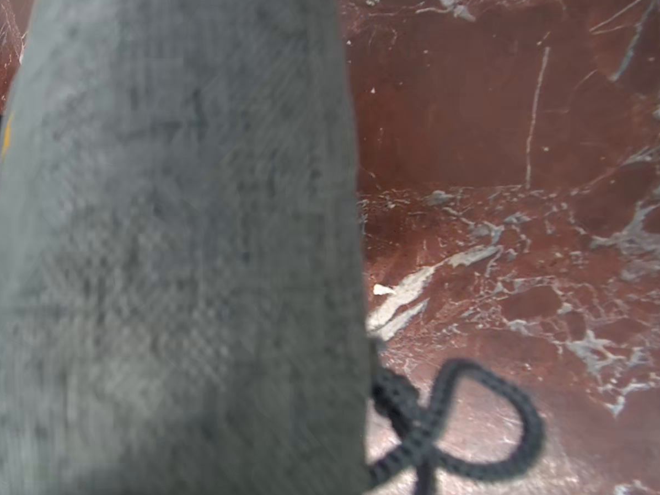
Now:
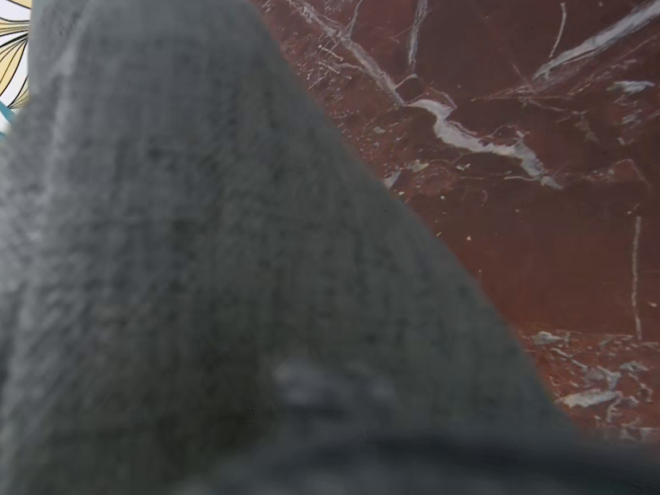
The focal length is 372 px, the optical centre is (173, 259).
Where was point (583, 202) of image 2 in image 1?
[494, 35]
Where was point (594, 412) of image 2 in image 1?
[474, 269]
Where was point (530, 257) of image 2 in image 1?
[433, 107]
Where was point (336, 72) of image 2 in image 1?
out of view
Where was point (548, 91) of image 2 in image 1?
out of view
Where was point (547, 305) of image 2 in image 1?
[445, 160]
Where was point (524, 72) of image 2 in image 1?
out of view
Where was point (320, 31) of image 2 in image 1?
out of view
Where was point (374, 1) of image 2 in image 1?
out of view
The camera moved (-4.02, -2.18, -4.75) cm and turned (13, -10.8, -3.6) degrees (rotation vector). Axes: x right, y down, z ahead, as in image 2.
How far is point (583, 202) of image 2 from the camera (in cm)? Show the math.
In image 1: (494, 35)
Lens distortion: small, but non-square pixels can throw off triangulation
Depth by eye ~ 21.7 cm
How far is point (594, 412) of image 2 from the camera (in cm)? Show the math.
In image 1: (474, 269)
Lens distortion: small, but non-square pixels can throw off triangulation
Depth by eye ~ 19.9 cm
